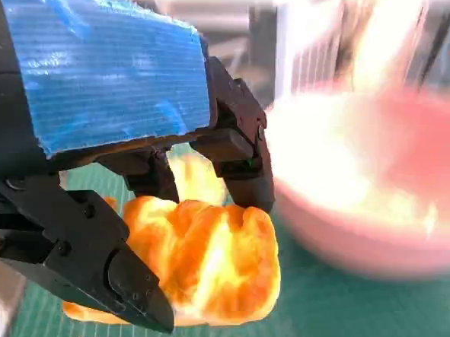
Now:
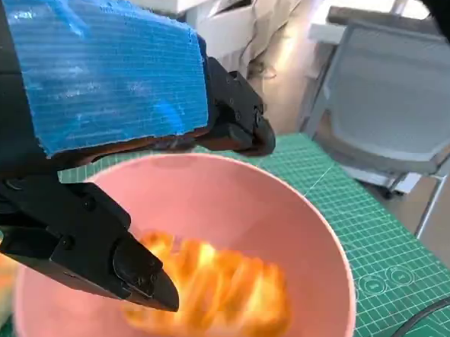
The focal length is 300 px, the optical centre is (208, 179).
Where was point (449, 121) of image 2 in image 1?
out of view
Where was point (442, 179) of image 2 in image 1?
out of view
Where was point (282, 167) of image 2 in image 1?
hidden
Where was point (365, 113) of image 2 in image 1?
out of view
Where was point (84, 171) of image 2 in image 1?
hidden
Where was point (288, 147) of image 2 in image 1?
hidden
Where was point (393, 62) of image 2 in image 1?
out of view
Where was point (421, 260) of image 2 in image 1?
out of view
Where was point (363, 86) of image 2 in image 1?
out of view
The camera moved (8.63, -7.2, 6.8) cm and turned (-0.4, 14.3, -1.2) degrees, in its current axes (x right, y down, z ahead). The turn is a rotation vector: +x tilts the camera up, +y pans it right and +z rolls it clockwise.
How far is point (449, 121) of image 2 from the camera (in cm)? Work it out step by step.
Match in image 1: out of view, so can't triangulate
Estimated depth ≈ 83.8 cm
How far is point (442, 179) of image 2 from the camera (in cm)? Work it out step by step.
Match in image 1: out of view, so can't triangulate
Estimated depth ≈ 103.8 cm
